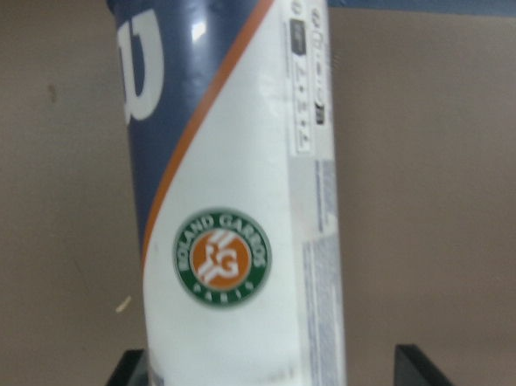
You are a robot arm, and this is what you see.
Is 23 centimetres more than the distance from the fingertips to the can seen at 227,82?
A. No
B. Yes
B. Yes
